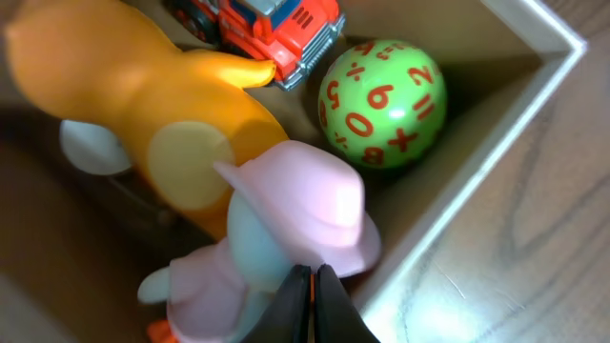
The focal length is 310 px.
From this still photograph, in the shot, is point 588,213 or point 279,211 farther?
point 588,213

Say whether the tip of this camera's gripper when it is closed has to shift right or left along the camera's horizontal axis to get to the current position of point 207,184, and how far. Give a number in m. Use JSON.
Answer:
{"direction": "left", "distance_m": 0.041}

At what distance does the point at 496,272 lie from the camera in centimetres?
20.2

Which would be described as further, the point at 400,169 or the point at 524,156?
the point at 524,156

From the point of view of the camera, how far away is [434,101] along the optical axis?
0.144 m

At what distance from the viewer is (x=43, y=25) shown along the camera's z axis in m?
0.119

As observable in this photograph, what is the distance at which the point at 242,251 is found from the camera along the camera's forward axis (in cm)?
10.7

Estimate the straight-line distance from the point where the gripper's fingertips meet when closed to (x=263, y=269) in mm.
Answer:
16

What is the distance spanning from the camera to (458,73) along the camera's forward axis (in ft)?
0.502

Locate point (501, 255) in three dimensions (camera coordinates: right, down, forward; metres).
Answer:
(0.129, 0.055, 0.203)

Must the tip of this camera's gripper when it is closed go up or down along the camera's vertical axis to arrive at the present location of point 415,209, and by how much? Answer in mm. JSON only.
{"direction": "up", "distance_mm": 20}

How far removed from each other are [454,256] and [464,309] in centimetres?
3.4

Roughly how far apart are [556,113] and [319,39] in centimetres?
17.5

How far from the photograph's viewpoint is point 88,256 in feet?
0.462

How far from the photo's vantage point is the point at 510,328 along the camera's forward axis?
0.199 metres

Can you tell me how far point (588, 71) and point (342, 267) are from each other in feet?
0.791

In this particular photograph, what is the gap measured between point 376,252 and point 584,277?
0.192m

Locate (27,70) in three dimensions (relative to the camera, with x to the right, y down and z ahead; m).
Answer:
(-0.108, -0.039, 0.118)

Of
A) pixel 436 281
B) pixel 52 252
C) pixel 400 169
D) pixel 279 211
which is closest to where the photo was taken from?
pixel 279 211

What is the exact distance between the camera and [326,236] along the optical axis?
0.101m

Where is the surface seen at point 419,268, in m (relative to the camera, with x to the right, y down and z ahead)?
(0.073, 0.062, 0.199)

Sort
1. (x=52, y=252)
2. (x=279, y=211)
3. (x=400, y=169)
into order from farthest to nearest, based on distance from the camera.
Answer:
(x=400, y=169), (x=52, y=252), (x=279, y=211)

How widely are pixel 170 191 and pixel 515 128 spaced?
135 mm

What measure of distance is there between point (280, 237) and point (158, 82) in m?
0.091

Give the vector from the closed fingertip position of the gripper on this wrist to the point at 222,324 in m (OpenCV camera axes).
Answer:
(-0.030, 0.023, 0.019)

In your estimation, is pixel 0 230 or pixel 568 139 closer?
pixel 0 230

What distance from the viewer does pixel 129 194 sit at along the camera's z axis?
0.187 m
